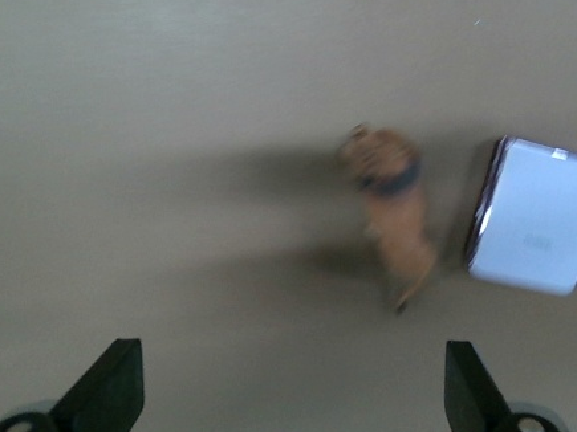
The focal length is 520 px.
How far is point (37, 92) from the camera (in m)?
0.287
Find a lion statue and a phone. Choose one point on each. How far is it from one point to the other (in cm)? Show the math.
Lion statue: at (390, 212), depth ≈ 27.9 cm
Phone: at (541, 216), depth ≈ 31.3 cm
Gap in the image plane ≈ 9.7 cm
Depth gap = 31.3 - 27.9 = 3.4 cm
Straight-line distance = √(gap in the image plane² + depth gap²) = √(9.7² + 3.4²) = 10.3 cm
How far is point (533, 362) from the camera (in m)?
0.343
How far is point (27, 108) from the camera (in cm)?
28.8
